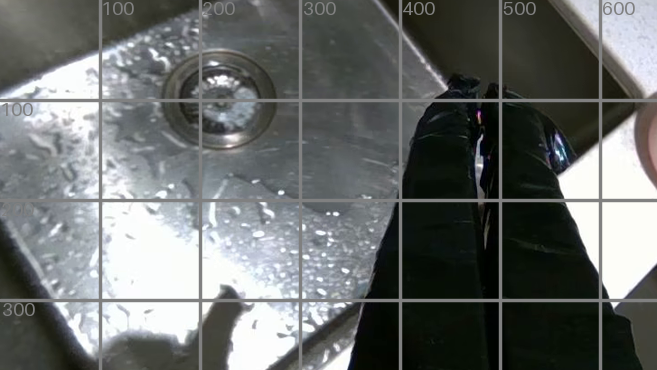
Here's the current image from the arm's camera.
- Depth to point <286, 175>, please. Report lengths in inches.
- roughly 24.8 inches
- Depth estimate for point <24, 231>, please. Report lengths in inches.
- roughly 22.3 inches
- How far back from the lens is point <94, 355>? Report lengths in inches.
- roughly 21.5 inches
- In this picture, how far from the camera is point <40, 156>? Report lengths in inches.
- roughly 23.3 inches
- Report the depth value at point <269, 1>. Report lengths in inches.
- roughly 26.9 inches
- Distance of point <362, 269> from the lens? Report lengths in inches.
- roughly 24.0 inches
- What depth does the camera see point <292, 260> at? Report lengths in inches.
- roughly 23.8 inches
